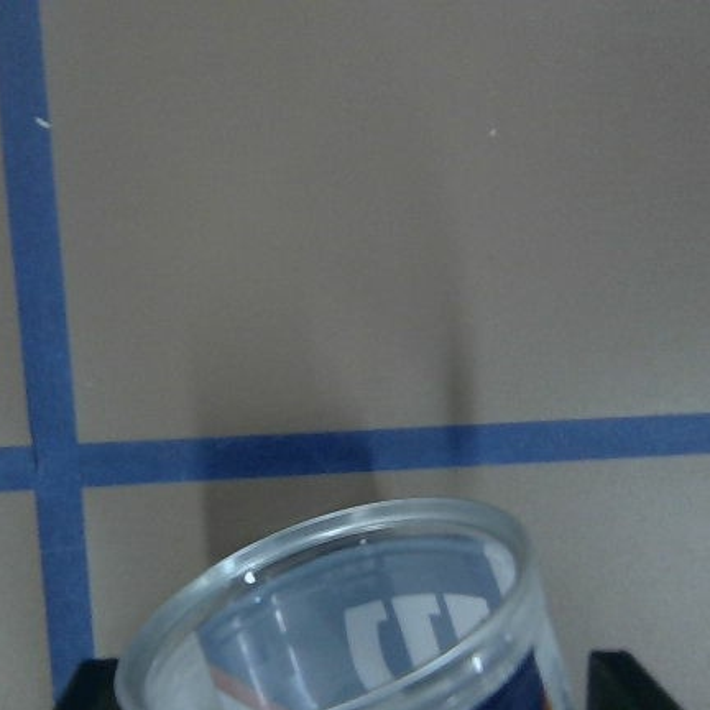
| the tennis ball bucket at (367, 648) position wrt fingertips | 0.1 inches to the right, 0.2 inches up and 0.0 inches forward |
